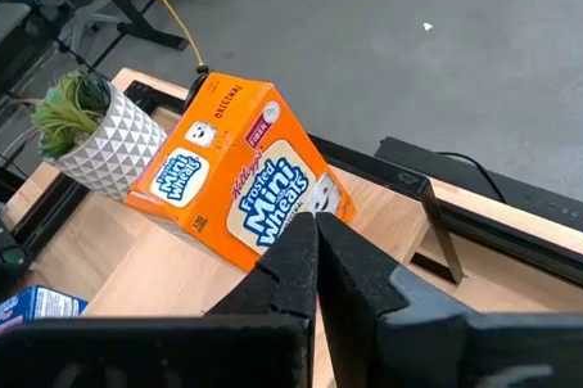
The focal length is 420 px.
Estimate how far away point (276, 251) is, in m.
0.081
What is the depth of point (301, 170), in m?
0.189
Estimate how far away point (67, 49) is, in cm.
286.2
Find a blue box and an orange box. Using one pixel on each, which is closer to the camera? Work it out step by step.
Blue box: at (37, 303), depth ≈ 39.3 cm
Orange box: at (238, 174), depth ≈ 16.2 cm
Comparison: 16.2 < 39.3
Closer: orange box
